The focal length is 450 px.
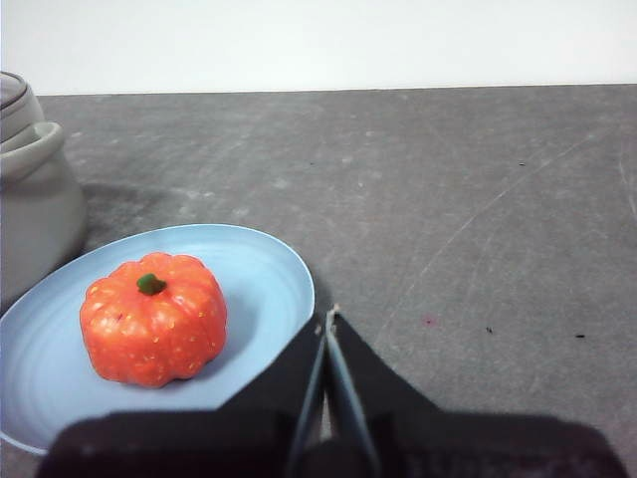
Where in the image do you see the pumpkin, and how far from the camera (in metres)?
(153, 318), 0.236 metres

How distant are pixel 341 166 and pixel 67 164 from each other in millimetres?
267

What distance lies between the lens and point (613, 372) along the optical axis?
250mm

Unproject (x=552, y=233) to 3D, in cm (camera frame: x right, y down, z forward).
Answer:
(18.2, -0.3, 36.2)

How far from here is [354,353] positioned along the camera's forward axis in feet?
0.332

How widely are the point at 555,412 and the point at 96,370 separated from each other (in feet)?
0.814

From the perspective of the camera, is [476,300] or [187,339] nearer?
[187,339]

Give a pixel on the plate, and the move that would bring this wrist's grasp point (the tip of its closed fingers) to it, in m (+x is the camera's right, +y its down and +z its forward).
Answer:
(264,274), offset (-0.047, 0.002, 0.202)

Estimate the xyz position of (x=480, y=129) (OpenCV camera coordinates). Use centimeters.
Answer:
(18.9, -13.2, 55.3)

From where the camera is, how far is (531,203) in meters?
0.402

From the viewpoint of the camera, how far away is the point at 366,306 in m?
0.310

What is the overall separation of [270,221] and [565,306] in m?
0.246

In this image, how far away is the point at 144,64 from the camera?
2.569 ft

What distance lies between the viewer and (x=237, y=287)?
331 millimetres

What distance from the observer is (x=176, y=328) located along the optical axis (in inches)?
9.33

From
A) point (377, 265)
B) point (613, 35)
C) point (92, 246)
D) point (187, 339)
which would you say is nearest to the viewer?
point (187, 339)

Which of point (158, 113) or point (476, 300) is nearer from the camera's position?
point (476, 300)

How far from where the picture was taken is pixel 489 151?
0.499m

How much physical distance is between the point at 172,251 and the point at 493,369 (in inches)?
9.85
